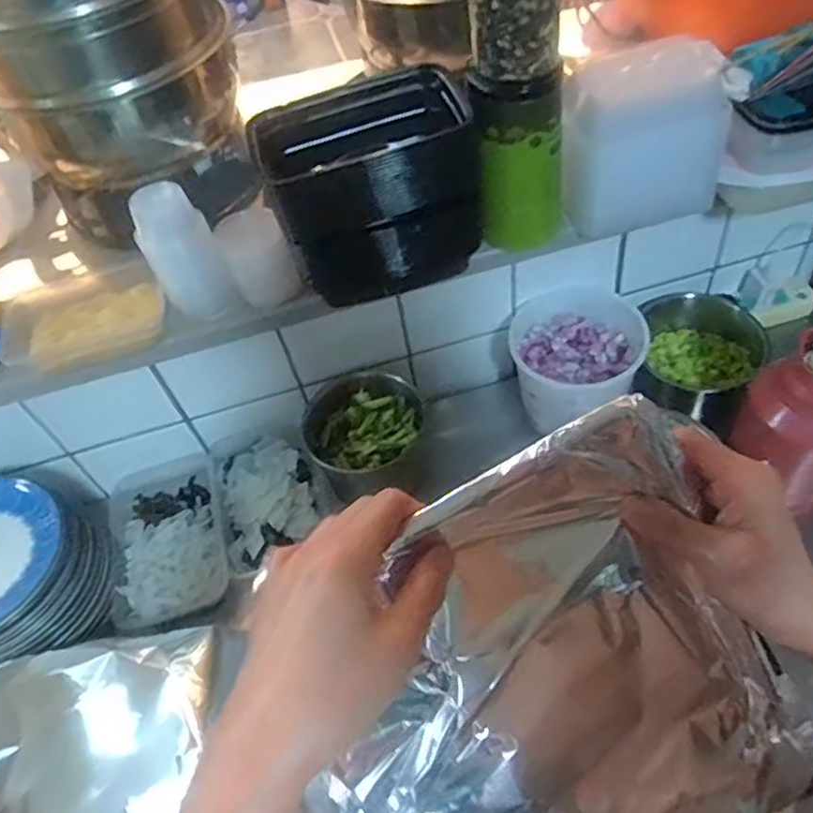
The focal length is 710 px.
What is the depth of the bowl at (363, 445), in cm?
92.2
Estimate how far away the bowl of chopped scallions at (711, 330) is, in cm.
97.0
